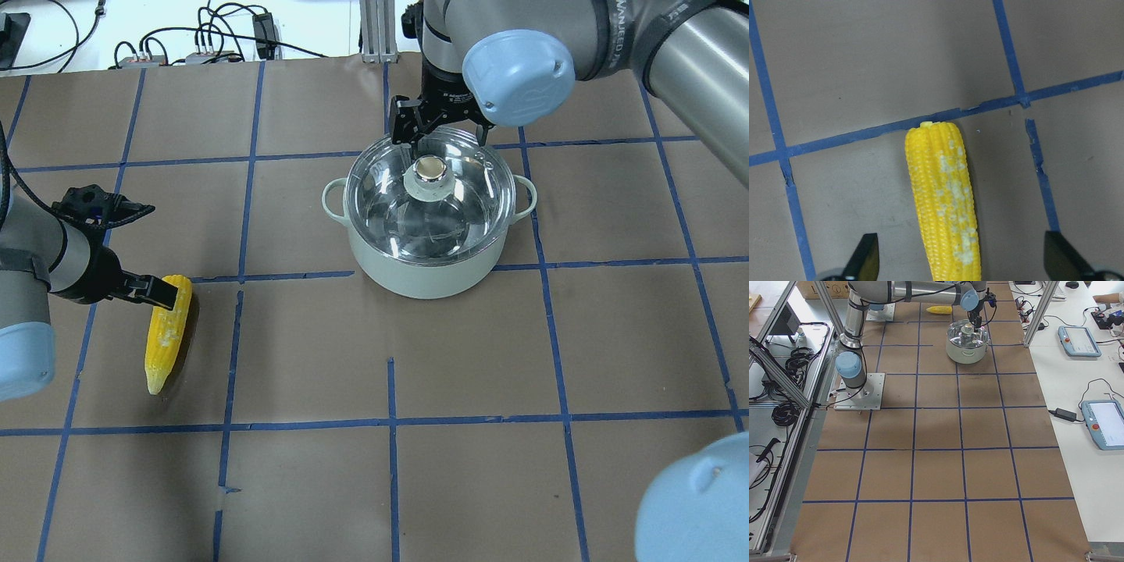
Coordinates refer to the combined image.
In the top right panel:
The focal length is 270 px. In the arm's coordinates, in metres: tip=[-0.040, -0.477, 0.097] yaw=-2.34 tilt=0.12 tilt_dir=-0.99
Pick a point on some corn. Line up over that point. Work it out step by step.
Corn: at (946, 205)
Spot straight below the gripper: (951, 212)
Error right in the picture ≈ -0.004 m
Error up in the picture ≈ 0.006 m
Picture right, in the arm's axes = (cos(yaw), sin(yaw)) = (cos(-2.34), sin(-2.34)) = (-0.696, -0.718)
Picture up, in the arm's axes = (-sin(yaw), cos(yaw)) = (0.718, -0.696)
Move = error right · picture right + error up · picture up = -0.004 · (-0.696, -0.718) + 0.006 · (0.718, -0.696) = (0.007, -0.001) m
Target = tip + move = (-0.040, -0.477) + (0.007, -0.001) = (-0.033, -0.478) m
Length of the move = √(0.007² + (-0.001)²) = 0.007 m
Already lined up (within 0.02 m)? 0.007 < 0.02, so yes
